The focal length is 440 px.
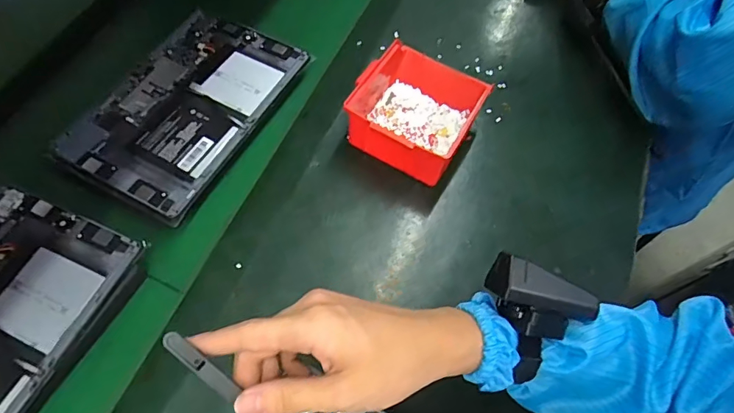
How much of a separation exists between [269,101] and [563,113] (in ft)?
1.182

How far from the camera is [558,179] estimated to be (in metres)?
0.505

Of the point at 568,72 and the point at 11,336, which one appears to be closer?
the point at 11,336

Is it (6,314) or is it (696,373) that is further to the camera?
(6,314)

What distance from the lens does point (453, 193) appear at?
1.571ft

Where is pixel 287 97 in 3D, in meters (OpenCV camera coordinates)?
(-0.094, -0.128, 0.518)

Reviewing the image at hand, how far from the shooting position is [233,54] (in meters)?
0.542

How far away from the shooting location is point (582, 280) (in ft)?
1.441

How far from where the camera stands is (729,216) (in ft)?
3.839

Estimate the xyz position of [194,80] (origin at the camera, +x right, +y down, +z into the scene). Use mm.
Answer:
(-203, -148, 518)

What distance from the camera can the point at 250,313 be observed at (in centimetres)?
40.2

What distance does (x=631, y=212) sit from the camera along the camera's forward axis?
1.543 ft

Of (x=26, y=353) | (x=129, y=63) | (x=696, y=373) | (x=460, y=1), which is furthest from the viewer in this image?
(x=460, y=1)

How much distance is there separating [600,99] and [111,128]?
1.892ft

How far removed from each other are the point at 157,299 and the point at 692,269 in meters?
1.306

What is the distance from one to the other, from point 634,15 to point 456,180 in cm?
28.7

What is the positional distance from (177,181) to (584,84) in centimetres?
50.7

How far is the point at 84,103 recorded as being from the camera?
0.521m

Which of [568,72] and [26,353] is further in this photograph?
[568,72]

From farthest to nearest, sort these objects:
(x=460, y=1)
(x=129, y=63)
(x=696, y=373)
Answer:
(x=460, y=1)
(x=129, y=63)
(x=696, y=373)

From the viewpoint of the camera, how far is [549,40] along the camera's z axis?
1.999 ft

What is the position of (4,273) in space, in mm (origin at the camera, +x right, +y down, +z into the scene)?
(-330, 61, 402)

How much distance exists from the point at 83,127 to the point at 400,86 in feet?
1.170
